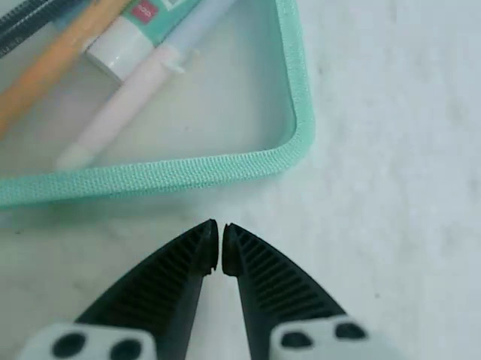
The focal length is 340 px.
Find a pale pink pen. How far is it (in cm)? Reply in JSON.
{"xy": [120, 104], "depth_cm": 15.0}
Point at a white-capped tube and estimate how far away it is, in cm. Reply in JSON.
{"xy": [120, 53], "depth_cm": 14.8}
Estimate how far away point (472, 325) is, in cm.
14.9
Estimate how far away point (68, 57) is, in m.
0.15
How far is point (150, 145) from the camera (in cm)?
15.4
